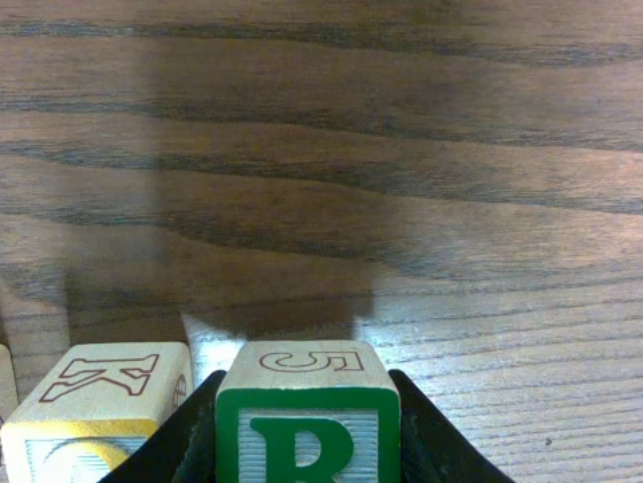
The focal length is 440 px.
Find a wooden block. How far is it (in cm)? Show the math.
Pixel: (307, 395)
Endpoints: (216, 411), (399, 411)
Apparent size = 399 - 216 = 183 px
True size ≈ 3.0 cm
Depth = focal length · true size / apparent size = 440 · 3.0 / 183 = 7.2 cm
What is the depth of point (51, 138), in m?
0.096
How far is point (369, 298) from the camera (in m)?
0.110
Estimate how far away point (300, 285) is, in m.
0.108
